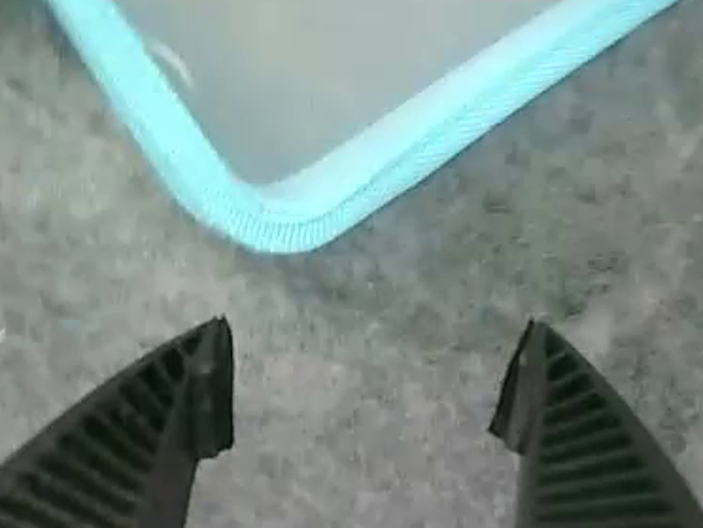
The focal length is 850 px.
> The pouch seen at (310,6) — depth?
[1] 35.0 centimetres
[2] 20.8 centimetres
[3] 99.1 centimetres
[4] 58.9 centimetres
2
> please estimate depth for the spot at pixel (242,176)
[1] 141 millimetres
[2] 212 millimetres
2
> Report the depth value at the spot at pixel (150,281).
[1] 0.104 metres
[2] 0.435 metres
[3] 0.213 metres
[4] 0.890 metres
3
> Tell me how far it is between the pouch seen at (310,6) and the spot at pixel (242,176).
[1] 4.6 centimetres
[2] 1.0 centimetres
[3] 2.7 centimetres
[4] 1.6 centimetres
1
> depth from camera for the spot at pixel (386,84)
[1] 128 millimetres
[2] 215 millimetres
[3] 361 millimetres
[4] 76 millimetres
2
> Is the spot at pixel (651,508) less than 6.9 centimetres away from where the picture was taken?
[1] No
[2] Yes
1
